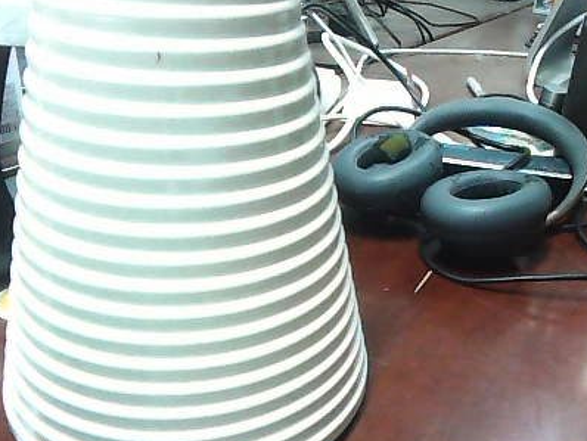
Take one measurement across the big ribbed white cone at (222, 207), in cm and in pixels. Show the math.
Real size ≈ 12.6 cm
Edge pixels: (15, 207), (338, 207)
Apparent size = 338 - 15 = 323 px
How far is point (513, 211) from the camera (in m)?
0.420
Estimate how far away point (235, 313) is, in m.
0.252
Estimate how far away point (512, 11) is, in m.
1.351
